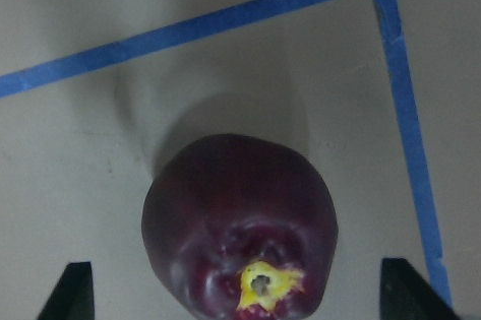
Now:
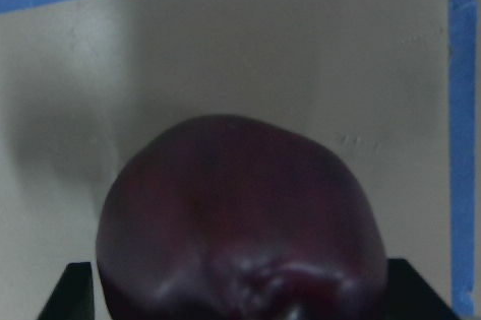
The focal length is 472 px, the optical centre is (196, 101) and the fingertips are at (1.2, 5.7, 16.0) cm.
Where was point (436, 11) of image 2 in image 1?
[374, 46]
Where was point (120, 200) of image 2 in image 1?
[154, 198]
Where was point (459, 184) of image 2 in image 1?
[415, 172]
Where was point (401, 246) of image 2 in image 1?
[378, 223]
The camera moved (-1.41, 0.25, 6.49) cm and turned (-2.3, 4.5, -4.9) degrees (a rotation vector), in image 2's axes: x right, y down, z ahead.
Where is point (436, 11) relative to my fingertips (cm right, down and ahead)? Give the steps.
Same point in image 1: (374, 46)
Lens distortion: small
With the camera's turn undone = (374, 46) rotated by (2.3, -4.5, 4.9) degrees = (338, 42)
Disparity in x = 338 - 436 = -98 px
Pixels from centre = 338 - 196 = 142 px
Depth = (focal length * move right - pixels from centre * move ahead) / disparity = (472 * (-1.41) - 142 * 6.49) / (-98) = (-665.52 - 921.58) / (-98) = -1587.1 / (-98) = 16.2 cm
Right of the camera = (x - centre x) * depth / focal length = (436 - 196) * 16.2 / 472 = 8.2 cm
Down from the camera = (y - centre y) * depth / focal length = (11 - 101) * 16.2 / 472 = -3.1 cm
From the fingertips = (right, down, depth) - fingertips = (8.2, -3.1, 16.2) - (1.2, 5.7, 16.0) = (7.0, -8.8, 0.2) cm
Between the fingers? no
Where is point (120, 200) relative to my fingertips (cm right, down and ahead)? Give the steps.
Same point in image 1: (154, 198)
Lens distortion: small
With the camera's turn undone = (154, 198) rotated by (2.3, -4.5, 4.9) degrees = (109, 174)
Disparity in y = 174 - 200 = -26 px
Pixels from centre = 174 - 101 = 73 px
Depth = (focal length * move down - pixels from centre * move ahead) / disparity = (472 * 0.25 - 73 * 6.49) / (-26) = (118 - 473.77) / (-26) = -355.77 / (-26) = 13.7 cm
Right of the camera = (x - centre x) * depth / focal length = (120 - 196) * 13.7 / 472 = -2.2 cm
Down from the camera = (y - centre y) * depth / focal length = (200 - 101) * 13.7 / 472 = 2.9 cm
From the fingertips = (right, down, depth) - fingertips = (-2.2, 2.9, 13.7) - (1.2, 5.7, 16.0) = (-3.4, -2.8, -2.3) cm
Between the fingers? no
